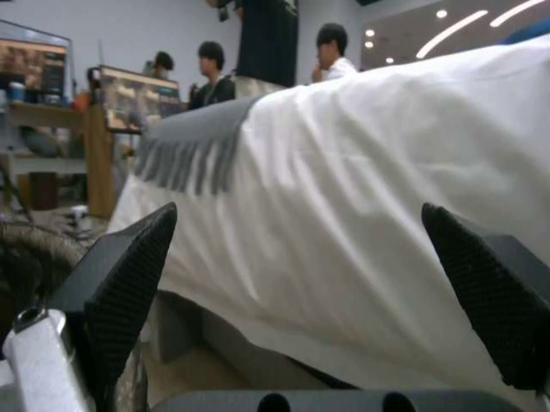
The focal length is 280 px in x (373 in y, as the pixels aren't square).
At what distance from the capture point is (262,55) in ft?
4.267

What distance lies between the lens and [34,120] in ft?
6.802

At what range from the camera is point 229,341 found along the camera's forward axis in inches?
29.80

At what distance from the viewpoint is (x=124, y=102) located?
174.9 centimetres

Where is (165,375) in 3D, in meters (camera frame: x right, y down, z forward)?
(-0.292, 0.339, 0.734)

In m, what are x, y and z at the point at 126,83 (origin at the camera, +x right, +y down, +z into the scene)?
(-0.951, -0.583, 1.764)

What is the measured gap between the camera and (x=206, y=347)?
83.3 cm

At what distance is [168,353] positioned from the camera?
0.780 m

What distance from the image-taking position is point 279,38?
133.6 cm

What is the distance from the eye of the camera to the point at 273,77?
1.318m

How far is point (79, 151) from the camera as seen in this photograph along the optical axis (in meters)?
2.487

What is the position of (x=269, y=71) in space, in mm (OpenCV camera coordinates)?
(-30, -471, 1309)
